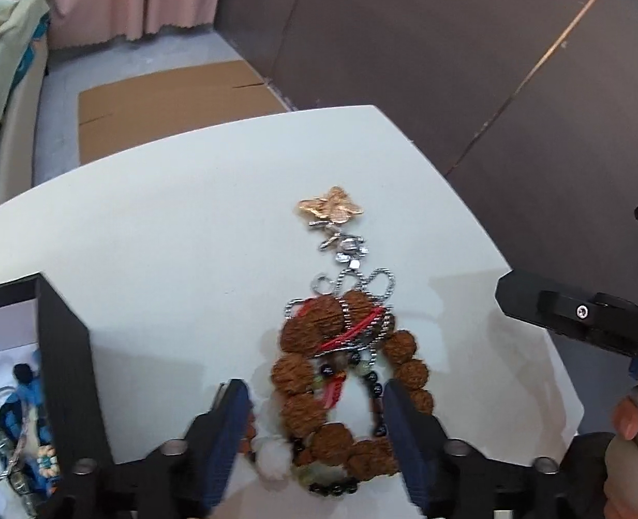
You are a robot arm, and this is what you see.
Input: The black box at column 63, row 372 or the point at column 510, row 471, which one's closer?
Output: point at column 510, row 471
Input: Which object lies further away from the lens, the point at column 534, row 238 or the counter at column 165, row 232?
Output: point at column 534, row 238
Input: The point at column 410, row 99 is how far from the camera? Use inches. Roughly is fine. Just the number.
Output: 25
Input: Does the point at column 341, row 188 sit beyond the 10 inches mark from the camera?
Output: No.
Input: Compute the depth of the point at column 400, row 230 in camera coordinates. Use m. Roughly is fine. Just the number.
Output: 0.21
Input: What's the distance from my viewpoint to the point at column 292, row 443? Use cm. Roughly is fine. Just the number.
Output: 12
